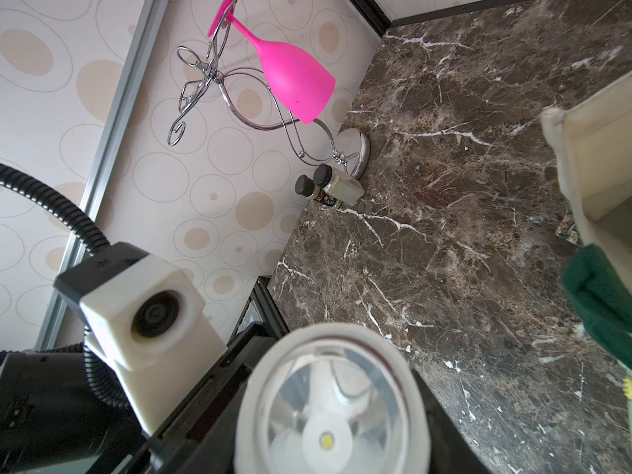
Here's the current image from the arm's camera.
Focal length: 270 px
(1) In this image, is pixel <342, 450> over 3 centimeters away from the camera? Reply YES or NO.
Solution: YES
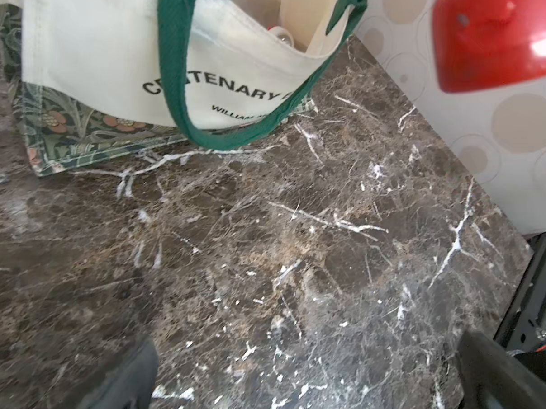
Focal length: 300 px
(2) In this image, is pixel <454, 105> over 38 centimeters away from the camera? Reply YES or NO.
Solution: YES
